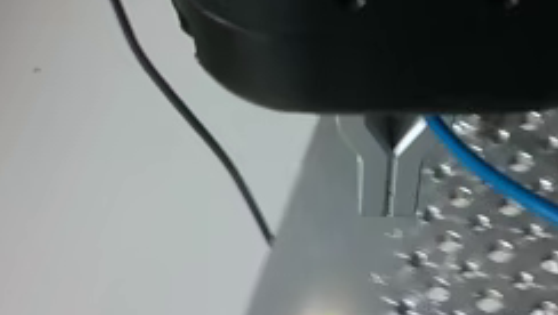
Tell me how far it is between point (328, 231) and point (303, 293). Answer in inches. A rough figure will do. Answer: About 1 inch
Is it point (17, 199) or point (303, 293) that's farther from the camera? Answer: Point (17, 199)
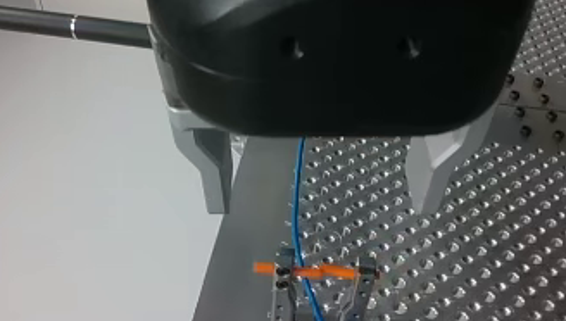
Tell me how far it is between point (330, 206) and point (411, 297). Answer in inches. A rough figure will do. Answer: About 4 inches
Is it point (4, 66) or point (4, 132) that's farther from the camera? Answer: Point (4, 66)
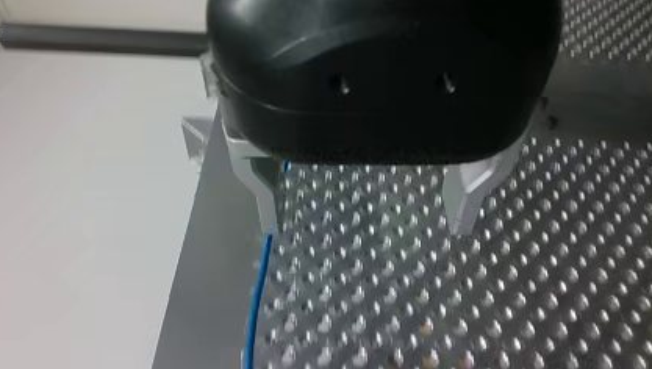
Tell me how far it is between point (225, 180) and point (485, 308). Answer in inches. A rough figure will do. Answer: About 8 inches
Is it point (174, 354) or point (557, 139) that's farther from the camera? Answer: Point (557, 139)
